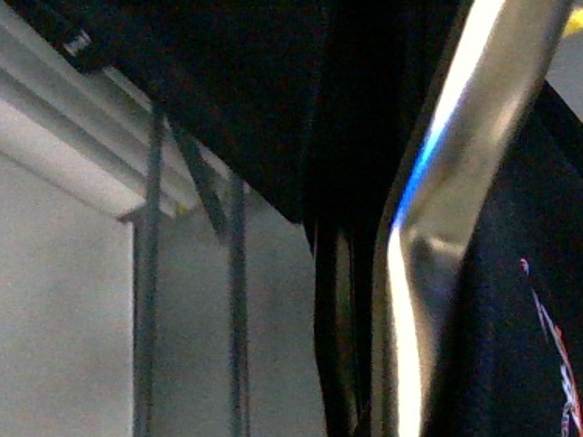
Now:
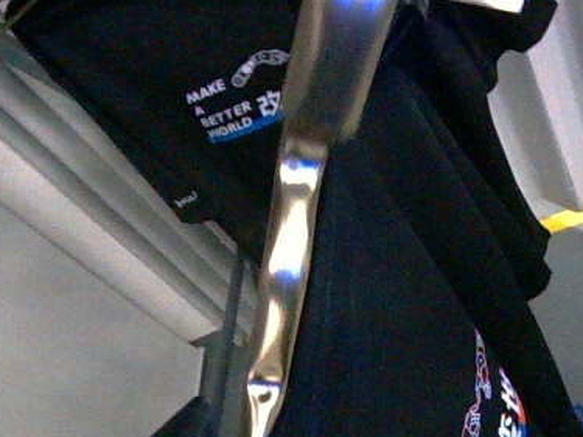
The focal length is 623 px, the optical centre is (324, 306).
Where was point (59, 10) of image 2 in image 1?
out of view
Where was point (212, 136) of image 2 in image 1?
out of view
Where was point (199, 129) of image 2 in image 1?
out of view
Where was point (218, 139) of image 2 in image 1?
out of view
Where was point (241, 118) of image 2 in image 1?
out of view
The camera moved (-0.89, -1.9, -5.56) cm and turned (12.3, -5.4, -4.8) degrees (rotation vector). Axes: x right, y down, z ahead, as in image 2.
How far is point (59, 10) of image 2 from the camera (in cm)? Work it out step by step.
Match in image 1: out of view, so can't triangulate
Estimated depth ≈ 67.3 cm
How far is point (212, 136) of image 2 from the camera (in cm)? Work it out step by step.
Match in image 1: out of view, so can't triangulate
Estimated depth ≈ 84.7 cm
